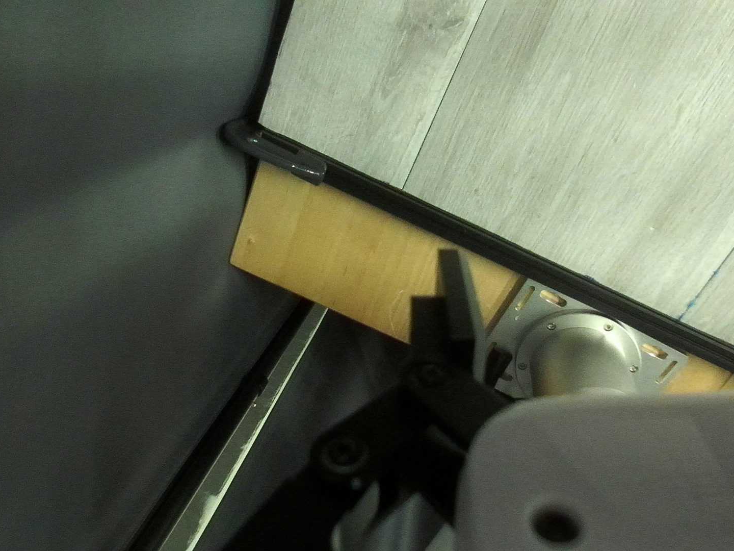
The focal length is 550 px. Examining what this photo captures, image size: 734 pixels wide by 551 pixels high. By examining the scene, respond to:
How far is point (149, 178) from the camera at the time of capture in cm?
34.5

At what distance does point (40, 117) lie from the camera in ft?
0.83

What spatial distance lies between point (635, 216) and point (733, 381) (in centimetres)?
20.7

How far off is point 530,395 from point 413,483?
50.8 cm

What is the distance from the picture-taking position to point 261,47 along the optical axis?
0.44 m

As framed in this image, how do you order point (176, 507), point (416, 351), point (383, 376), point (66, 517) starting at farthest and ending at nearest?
1. point (383, 376)
2. point (176, 507)
3. point (66, 517)
4. point (416, 351)

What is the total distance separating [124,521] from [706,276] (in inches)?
21.55

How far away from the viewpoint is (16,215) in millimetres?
256

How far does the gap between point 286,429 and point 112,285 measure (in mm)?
281

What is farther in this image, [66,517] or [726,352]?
[726,352]

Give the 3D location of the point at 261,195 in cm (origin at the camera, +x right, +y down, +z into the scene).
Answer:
(-9.2, -7.0, 48.7)

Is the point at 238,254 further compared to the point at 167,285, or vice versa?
the point at 238,254

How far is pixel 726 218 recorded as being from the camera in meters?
0.49

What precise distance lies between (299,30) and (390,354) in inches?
15.73

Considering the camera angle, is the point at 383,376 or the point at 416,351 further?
the point at 383,376

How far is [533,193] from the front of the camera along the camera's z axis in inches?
20.30

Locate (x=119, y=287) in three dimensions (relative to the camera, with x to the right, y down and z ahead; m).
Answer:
(-0.151, 0.008, 0.344)

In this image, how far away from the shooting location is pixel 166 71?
1.088 ft

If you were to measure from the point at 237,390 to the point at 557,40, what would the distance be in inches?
17.37

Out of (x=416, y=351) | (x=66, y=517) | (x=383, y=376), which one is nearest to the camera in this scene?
(x=416, y=351)

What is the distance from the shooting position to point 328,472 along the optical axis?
0.09 meters

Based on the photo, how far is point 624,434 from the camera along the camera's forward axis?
7.4 cm

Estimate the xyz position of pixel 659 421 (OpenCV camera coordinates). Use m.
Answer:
(0.042, 0.021, 0.076)
